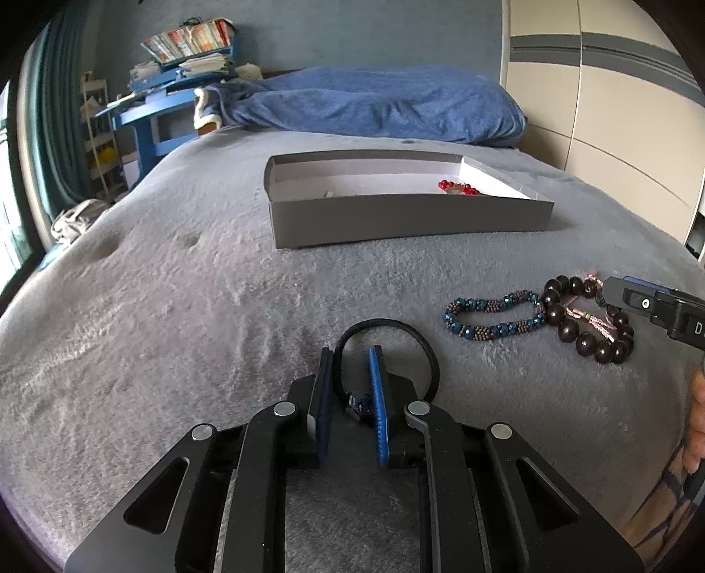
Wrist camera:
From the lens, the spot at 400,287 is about 15.9 centimetres away.
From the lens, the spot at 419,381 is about 10.9 centimetres away.
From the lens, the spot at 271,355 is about 11.6 centimetres away.
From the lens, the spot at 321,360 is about 10.7 centimetres away.
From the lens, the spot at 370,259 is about 18.1 centimetres away.
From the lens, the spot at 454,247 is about 19.9 centimetres away.
